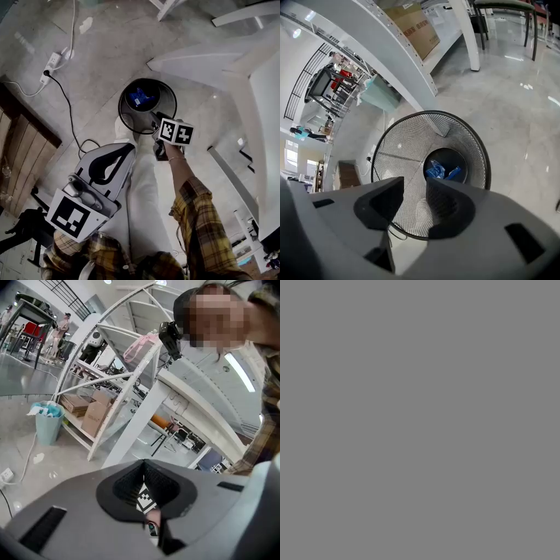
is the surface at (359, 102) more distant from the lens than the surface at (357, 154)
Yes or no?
no

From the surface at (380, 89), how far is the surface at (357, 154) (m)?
approx. 0.778 meters

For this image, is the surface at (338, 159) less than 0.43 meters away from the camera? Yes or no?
no

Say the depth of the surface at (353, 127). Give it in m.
approx. 0.698 meters

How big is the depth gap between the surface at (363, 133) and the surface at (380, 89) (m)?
approx. 0.308 meters

